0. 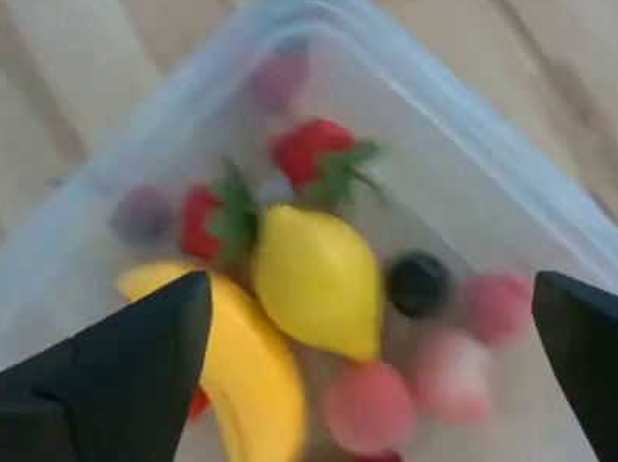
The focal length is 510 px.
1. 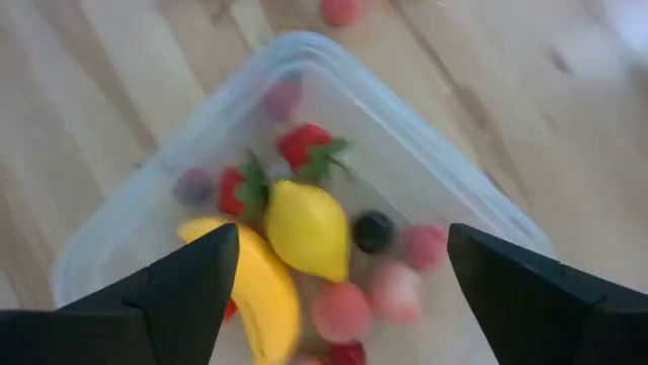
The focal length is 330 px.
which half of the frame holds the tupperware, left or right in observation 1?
left
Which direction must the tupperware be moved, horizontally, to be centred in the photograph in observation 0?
right
